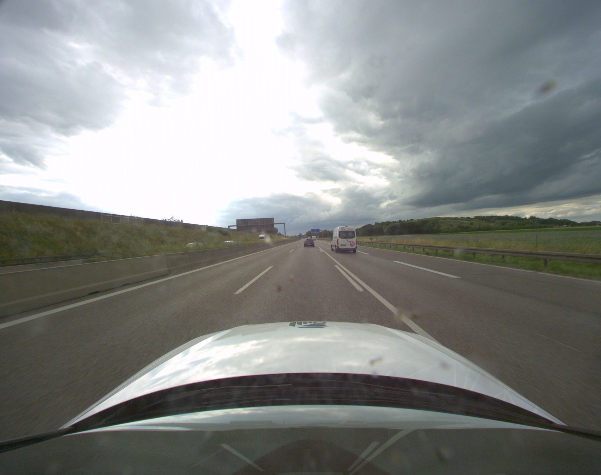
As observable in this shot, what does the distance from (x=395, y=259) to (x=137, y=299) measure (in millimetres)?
13748

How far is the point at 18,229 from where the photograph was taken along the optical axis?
26.7 meters

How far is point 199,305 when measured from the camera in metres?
5.30

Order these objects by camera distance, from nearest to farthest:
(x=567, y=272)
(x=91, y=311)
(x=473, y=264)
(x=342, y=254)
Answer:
(x=91, y=311) < (x=567, y=272) < (x=473, y=264) < (x=342, y=254)

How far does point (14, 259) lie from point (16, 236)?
8755 millimetres

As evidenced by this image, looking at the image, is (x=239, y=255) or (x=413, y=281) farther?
(x=239, y=255)

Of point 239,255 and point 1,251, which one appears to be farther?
point 1,251

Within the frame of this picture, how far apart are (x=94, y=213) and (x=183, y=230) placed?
2564 centimetres

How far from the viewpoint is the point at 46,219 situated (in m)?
31.9

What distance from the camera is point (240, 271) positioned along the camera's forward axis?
10648mm

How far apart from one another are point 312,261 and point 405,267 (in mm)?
5856

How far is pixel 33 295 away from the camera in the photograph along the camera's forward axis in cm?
522

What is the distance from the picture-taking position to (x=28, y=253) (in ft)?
79.9

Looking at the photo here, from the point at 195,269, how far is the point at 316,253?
12.7m

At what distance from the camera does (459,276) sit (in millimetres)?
8192

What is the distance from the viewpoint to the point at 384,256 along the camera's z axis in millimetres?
17183

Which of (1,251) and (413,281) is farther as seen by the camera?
(1,251)

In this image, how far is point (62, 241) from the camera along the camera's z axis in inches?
1160

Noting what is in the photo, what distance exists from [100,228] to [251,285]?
4581 cm

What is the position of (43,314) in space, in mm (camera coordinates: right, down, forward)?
(-5568, 1653, 4798)

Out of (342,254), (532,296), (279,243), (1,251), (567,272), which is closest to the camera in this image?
(532,296)

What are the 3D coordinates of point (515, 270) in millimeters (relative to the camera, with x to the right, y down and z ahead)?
(8542, 1385, 9132)

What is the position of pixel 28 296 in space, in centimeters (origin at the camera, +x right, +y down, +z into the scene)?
(-630, 137, 512)
